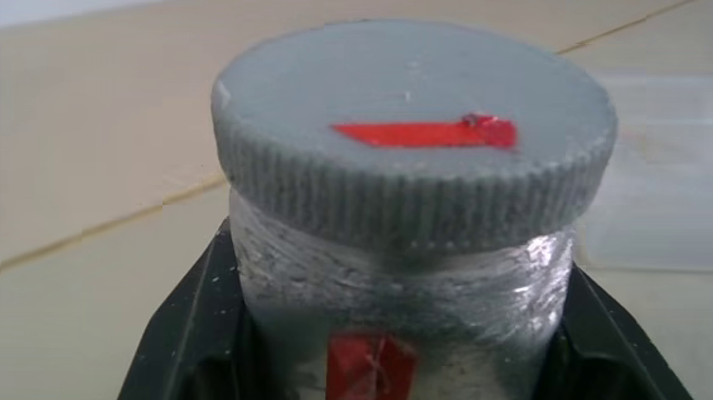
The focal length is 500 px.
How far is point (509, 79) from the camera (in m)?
0.063
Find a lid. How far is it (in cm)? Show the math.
Position in the image: (387, 133)
Edges: (215, 129), (613, 142)
Size in pixels = √((613 − 215)² + (142 − 129)²) = 398 px
Actual size ≈ 4.5 cm
Distance = focal length × actual size / size in pixels = 500 × 4.5 / 398 = 5.7 cm
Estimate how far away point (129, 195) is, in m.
0.224
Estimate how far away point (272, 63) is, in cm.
6.4
